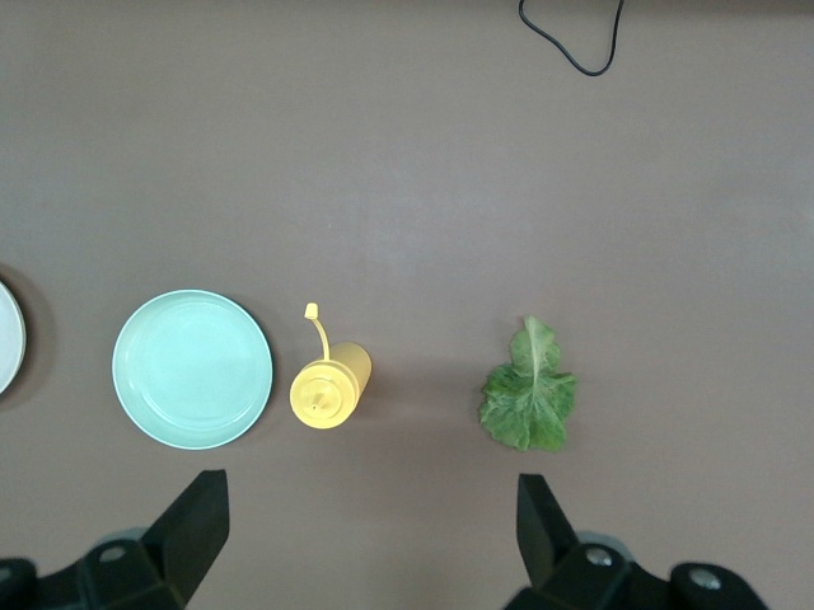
Input: Which side edge of the image, right or left, would the mint-green plate seen at (192, 369) reach first if pushed sideways along the shortest route out?
Output: left
Input: Would choosing the yellow squeeze bottle seen at (330, 392) be an error if the request was for whichever of the yellow squeeze bottle seen at (330, 392) and the green lettuce leaf seen at (528, 400) is further left in the image?
Output: no
Input: In 'from the camera, the yellow squeeze bottle seen at (330, 392) is on the ___ of the green lettuce leaf seen at (528, 400)', which option is correct, right or left?
Output: left
